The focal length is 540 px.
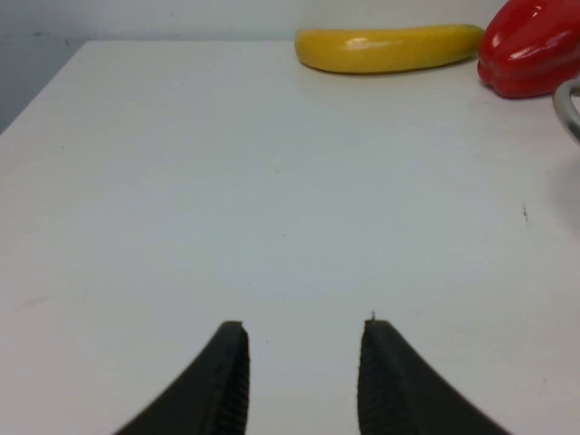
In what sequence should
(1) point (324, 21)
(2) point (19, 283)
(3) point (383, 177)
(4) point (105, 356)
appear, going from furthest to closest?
(1) point (324, 21)
(3) point (383, 177)
(2) point (19, 283)
(4) point (105, 356)

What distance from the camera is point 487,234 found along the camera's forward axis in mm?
329

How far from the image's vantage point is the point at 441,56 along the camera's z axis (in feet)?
1.57

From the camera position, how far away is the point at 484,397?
24.9 cm

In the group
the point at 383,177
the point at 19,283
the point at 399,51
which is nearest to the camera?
the point at 19,283

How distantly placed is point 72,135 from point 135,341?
0.693 ft

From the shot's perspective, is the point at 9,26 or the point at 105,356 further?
the point at 9,26

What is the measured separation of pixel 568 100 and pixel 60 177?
321 mm

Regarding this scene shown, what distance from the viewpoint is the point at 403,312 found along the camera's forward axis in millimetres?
286

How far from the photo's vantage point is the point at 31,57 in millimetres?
588

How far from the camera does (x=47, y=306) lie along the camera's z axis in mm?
292

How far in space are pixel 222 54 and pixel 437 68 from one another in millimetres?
201

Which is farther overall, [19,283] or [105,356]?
[19,283]

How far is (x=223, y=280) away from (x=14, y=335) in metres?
0.11

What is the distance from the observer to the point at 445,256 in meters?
0.32

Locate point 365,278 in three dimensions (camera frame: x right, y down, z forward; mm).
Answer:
(42, 34, 304)

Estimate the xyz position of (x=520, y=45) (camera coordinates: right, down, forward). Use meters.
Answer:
(0.176, -0.131, 0.420)

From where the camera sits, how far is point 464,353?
0.27m

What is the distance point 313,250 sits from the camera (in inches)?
12.68

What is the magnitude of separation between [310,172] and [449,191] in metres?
0.09

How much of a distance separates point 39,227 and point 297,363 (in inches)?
7.40

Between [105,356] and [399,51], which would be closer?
[105,356]

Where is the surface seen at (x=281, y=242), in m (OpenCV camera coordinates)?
(-0.005, 0.015, 0.327)
